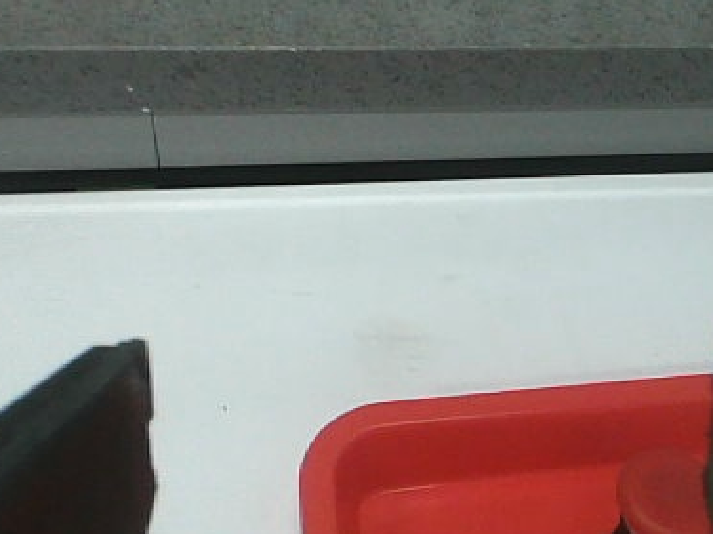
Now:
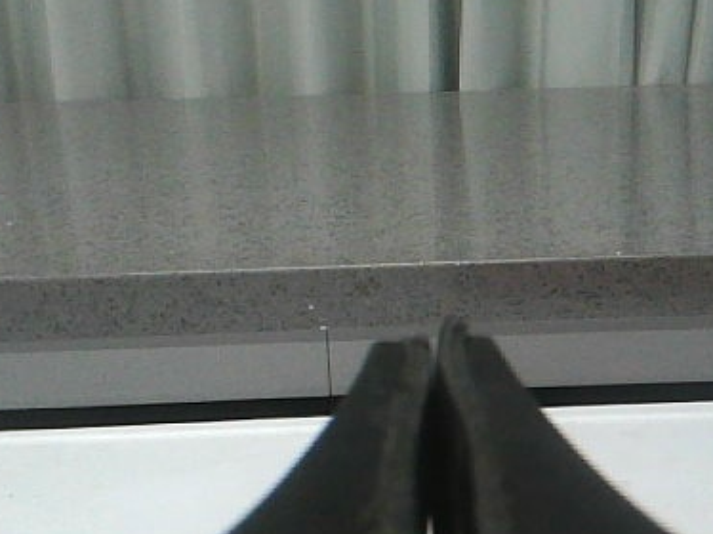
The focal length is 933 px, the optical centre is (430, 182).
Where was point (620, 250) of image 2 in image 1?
[468, 37]
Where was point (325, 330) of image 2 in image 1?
[147, 112]
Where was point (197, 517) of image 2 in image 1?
[16, 319]
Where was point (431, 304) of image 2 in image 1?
[264, 89]
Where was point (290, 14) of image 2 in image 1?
out of view
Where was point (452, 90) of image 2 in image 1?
out of view
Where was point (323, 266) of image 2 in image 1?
[140, 46]
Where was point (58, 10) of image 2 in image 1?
out of view
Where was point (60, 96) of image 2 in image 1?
out of view
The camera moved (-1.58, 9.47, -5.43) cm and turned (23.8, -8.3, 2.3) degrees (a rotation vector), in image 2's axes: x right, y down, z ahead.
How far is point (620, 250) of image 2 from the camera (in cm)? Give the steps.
In image 1: (468, 37)
Lens distortion: small
Without the rotation = (468, 37) rotated by (-23.8, 8.3, -2.3) degrees = (612, 429)
Disparity in y = 429 - 250 = 179 px
Pixels from centre = 429 - 182 = 247 px
Depth = (focal length × move down - pixels from centre × move ahead) / disparity = (933 × 9.47 - 247 × (-5.43)) / 179 = (8835.51 - (-1341.21)) / 179 = 10176.72 / 179 = 56.9 cm
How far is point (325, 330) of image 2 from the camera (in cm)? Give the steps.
In image 1: (147, 112)
Lens distortion: small
Without the rotation = (147, 112) rotated by (-23.8, 8.3, -2.3) degrees = (284, 518)
Disparity in y = 518 - 330 = 188 px
Pixels from centre = 518 - 182 = 336 px
Depth = (focal length × move down - pixels from centre × move ahead) / disparity = (933 × 9.47 - 336 × (-5.43)) / 188 = (8835.51 - (-1824.48)) / 188 = 10659.99 / 188 = 56.7 cm
